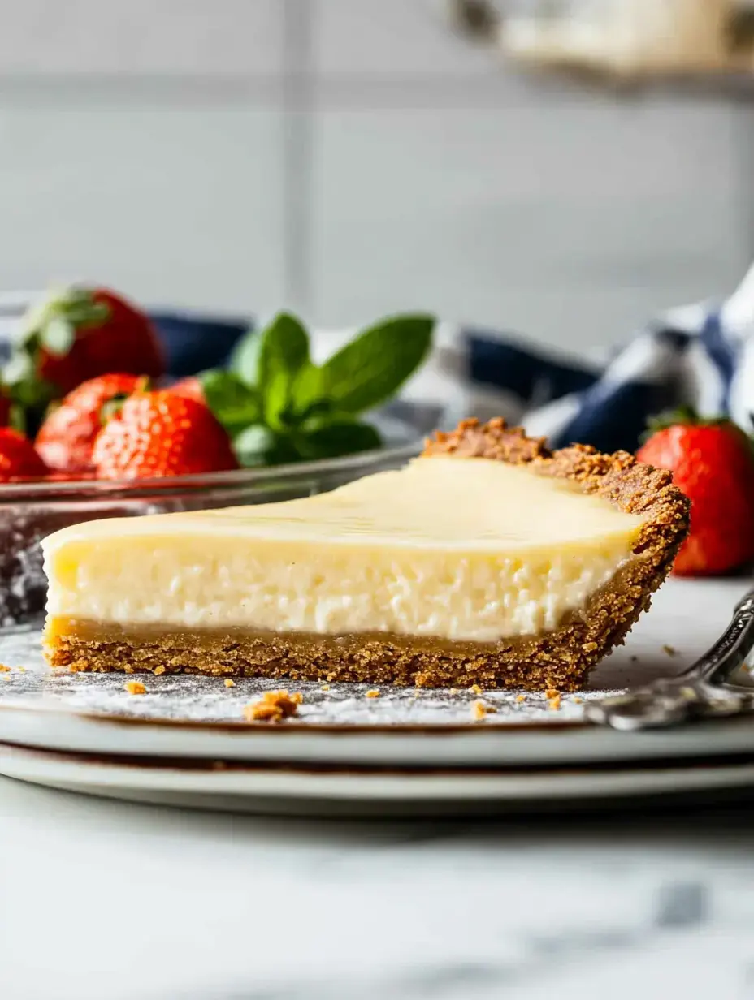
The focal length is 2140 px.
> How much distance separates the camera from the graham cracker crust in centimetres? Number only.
40.1
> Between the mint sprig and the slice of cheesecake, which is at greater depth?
mint sprig
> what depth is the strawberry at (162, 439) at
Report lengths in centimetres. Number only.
48.7
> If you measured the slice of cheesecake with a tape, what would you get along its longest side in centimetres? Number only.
12.0
